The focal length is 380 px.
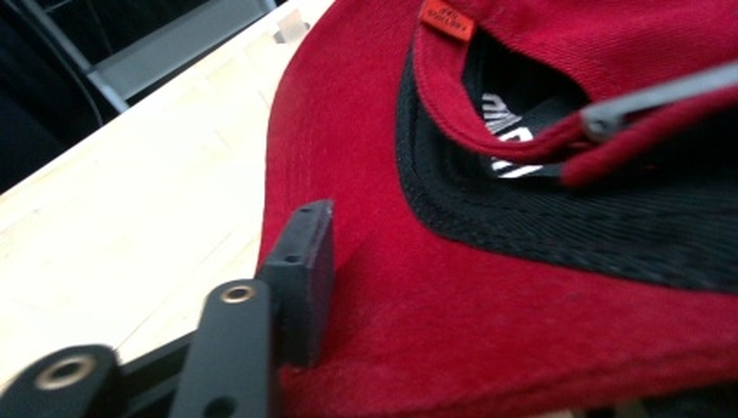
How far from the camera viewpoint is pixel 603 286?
70 millimetres

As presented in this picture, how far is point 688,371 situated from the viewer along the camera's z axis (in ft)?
0.179

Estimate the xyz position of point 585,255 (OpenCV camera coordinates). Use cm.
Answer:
(4.4, 0.9, 7.6)

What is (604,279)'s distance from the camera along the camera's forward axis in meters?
0.071

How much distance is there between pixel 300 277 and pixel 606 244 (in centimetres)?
6.2

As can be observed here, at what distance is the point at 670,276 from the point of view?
0.212 ft

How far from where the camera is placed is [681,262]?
0.214ft

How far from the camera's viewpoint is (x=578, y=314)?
0.218ft

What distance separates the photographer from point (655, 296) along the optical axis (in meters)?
0.064

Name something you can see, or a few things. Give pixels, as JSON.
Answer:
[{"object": "red cloth", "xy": [523, 331]}]

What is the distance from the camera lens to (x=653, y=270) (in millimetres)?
67

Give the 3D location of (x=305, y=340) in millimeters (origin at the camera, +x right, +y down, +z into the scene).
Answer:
(-13, 27, 78)

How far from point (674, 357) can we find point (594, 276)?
2.0cm
